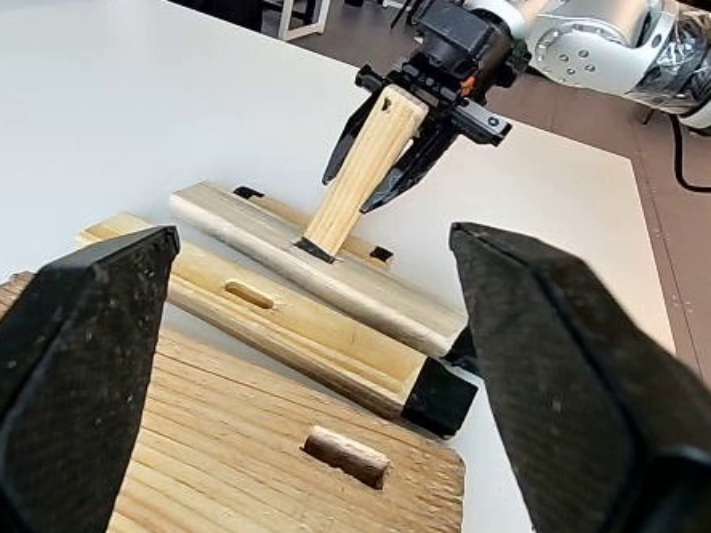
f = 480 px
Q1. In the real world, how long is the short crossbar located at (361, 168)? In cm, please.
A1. It measures roughly 10.5 cm.

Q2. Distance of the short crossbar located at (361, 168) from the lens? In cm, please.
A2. I'd estimate 28.1 cm.

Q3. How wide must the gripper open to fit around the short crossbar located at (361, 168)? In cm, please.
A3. About 2.4 cm across.

